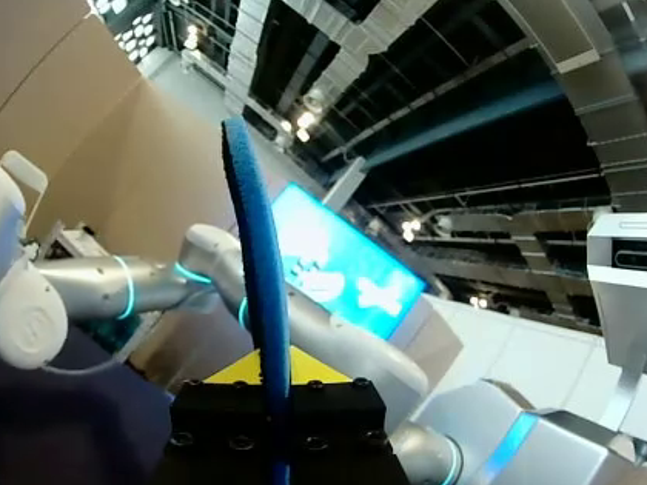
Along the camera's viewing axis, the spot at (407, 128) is 5.2m out.
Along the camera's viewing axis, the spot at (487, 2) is 2.5m out.
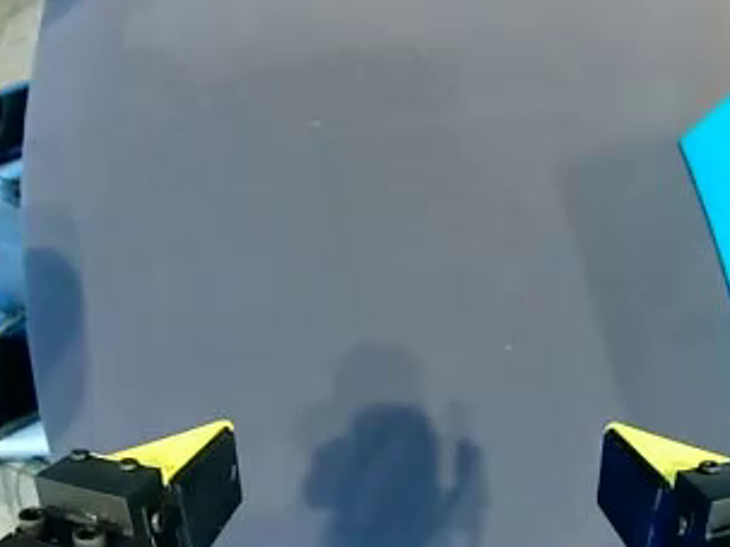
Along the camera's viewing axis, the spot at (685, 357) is 0.4m out.
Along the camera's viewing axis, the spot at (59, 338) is 0.4m out.
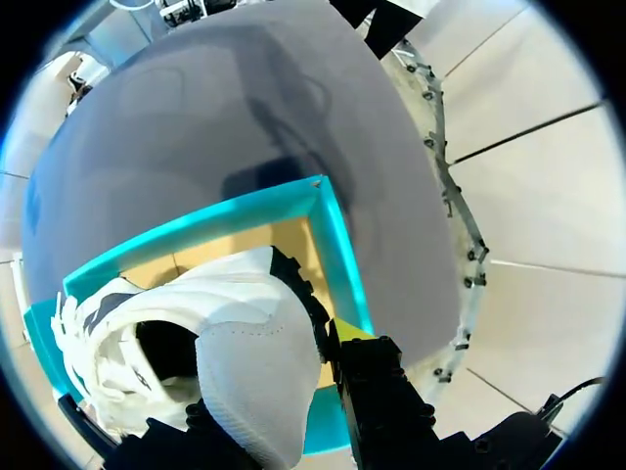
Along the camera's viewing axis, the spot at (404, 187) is 0.3m out.
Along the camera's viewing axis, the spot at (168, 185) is 0.3m out.
